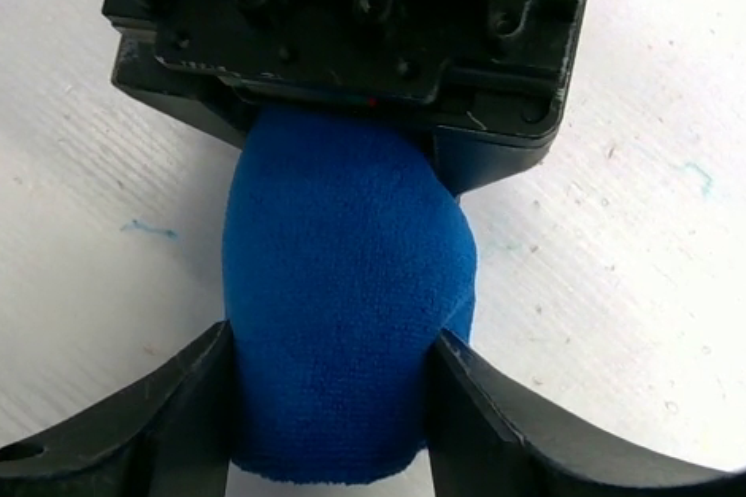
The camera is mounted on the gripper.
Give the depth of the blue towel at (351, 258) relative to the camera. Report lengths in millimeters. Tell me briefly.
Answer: Close to 128mm.
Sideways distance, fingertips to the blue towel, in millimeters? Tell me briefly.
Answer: Estimate: 5mm right.
